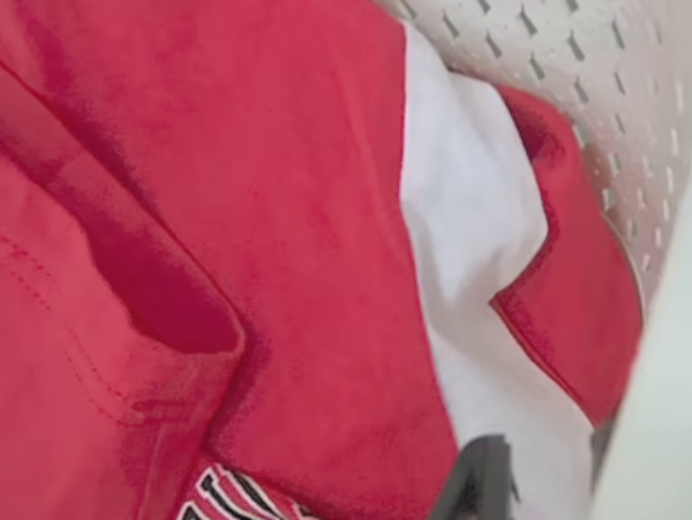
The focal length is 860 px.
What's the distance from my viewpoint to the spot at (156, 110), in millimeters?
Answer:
Looks like 207 millimeters.
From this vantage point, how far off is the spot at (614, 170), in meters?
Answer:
Roughly 0.183 meters.
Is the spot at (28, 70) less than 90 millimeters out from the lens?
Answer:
No
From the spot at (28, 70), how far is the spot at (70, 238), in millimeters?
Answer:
Somewhere around 48 millimeters.
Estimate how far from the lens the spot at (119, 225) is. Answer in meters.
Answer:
Its depth is about 0.197 meters.
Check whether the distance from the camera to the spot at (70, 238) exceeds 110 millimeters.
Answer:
Yes
